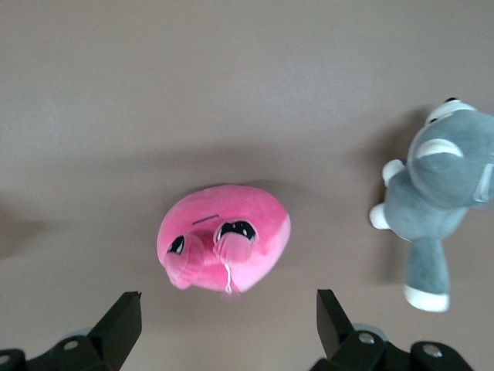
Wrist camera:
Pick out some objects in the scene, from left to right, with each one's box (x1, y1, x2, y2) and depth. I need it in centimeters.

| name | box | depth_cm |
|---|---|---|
| pink plush toy | [157, 185, 290, 294] | 30.9 |
| gray plush toy | [370, 98, 494, 311] | 32.2 |

